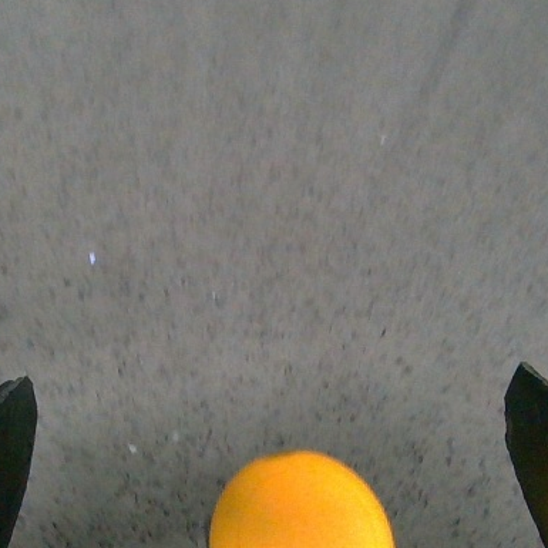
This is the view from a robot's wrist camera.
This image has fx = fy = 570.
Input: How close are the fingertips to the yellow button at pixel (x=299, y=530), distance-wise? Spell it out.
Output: Four centimetres
